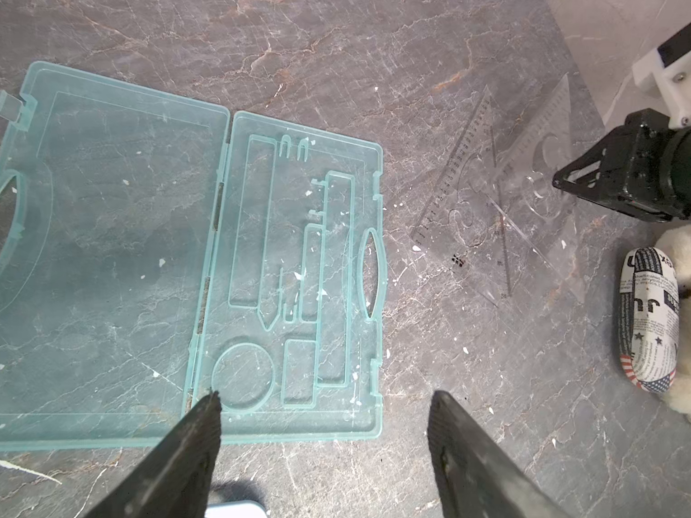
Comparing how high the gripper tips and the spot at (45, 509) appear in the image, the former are higher.
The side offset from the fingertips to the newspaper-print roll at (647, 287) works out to 37 cm right.
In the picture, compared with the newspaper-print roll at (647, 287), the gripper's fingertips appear lower.
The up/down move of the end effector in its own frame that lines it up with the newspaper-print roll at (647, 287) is 11 cm down.
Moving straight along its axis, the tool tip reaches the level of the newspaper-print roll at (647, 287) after 23 cm.
